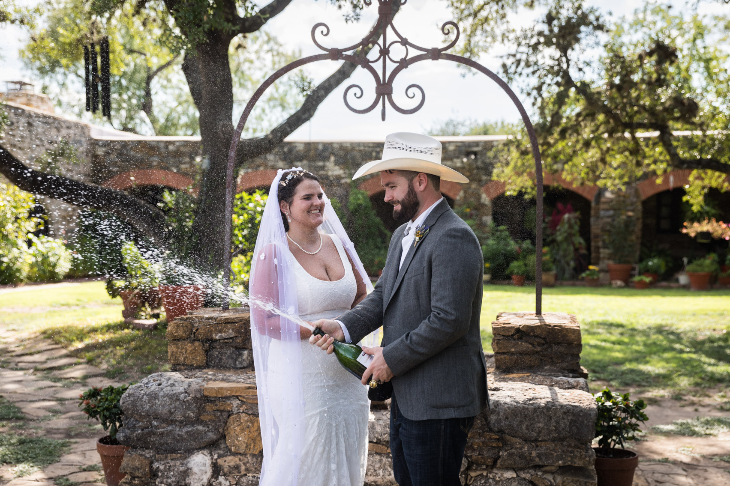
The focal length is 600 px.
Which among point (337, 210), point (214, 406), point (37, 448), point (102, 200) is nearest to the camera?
point (214, 406)

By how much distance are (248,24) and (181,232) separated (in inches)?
88.9

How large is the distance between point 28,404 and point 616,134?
6.92 m

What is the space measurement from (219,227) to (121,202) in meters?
0.98

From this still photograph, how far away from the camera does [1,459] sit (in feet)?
12.2

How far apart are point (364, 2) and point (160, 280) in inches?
182

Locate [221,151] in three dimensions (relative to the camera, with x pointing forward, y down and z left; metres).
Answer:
(6.12, -0.94, 1.47)

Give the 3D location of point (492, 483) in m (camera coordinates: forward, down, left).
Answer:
(2.80, 1.13, -0.60)

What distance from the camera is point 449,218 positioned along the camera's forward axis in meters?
2.05

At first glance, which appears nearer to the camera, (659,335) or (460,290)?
(460,290)

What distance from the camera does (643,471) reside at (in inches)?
142

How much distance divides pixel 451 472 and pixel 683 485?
214 centimetres

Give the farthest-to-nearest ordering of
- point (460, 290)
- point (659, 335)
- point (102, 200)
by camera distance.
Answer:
point (659, 335) → point (102, 200) → point (460, 290)

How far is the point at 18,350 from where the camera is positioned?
672 centimetres

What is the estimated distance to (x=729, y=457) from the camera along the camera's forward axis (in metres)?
3.78

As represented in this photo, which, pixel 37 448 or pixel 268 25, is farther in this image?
pixel 268 25

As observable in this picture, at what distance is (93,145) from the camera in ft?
39.6

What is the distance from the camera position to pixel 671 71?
7.60 m

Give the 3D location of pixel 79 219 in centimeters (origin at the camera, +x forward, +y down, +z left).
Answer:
(1243, -48, 592)

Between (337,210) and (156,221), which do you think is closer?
(156,221)

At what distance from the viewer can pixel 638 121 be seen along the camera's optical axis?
724 cm

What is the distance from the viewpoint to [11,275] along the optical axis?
10796 mm

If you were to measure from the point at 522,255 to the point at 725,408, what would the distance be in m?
7.89
